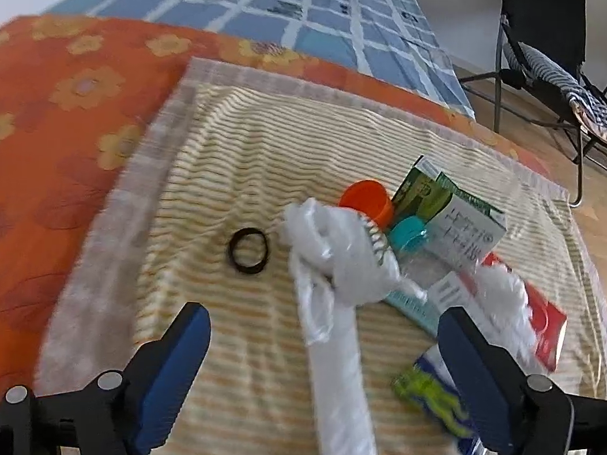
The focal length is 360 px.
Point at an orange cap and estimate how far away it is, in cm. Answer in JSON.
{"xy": [365, 196], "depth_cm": 30.9}
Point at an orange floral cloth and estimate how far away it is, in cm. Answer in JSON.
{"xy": [38, 84], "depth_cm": 33.6}
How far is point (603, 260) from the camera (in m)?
1.029
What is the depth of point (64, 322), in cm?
19.3
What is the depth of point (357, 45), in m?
0.691
